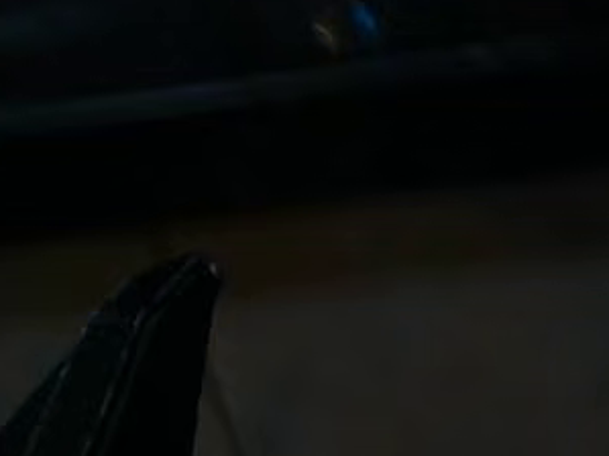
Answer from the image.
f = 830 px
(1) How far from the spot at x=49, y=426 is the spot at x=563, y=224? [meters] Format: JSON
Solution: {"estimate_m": 0.256}
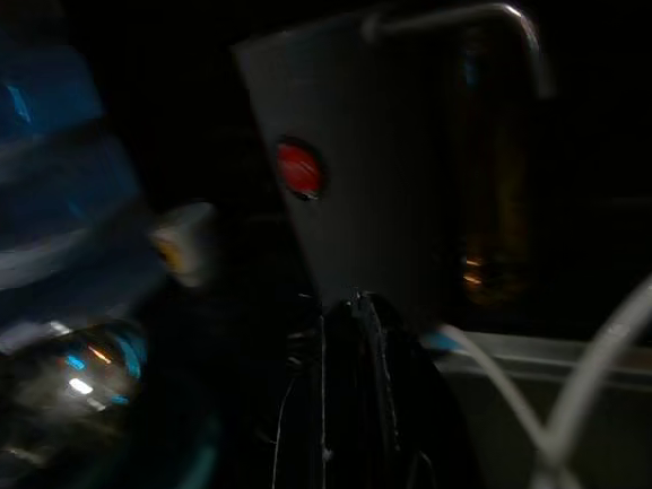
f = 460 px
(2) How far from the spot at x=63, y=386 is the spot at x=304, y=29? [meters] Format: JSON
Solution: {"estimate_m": 0.309}
